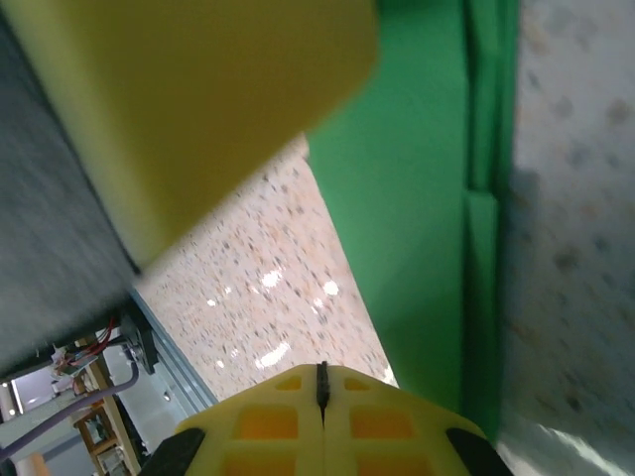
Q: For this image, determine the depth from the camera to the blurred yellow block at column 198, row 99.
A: Roughly 3.7 cm
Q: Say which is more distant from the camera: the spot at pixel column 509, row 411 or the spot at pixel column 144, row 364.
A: The spot at pixel column 144, row 364
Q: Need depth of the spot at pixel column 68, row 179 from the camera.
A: Roughly 3.5 cm
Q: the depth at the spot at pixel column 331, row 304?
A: Roughly 11.6 cm
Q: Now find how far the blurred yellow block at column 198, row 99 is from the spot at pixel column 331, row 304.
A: Roughly 8.7 cm
